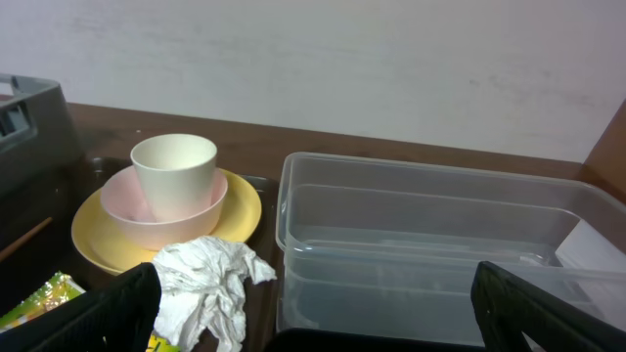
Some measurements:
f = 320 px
Calling sorted(objects, key=lambda o: o.y) on pixel coordinates with y pointing down, which is last, the tissue or the white cup?
The tissue.

The white cup would end up on which side, left or right, if the picture were turned through 360°?
Left.

For a loop over y counting down from height-1 in top-left-origin pixel coordinates, which is reached first, the tissue or the white cup?
The tissue.

Suppose the picture is rotated 180 degrees. Which side of the gripper would the white cup then be on, left or right?
Right.

After turning this image 90 degrees to the right, is the tissue in the top or bottom half?
Top.

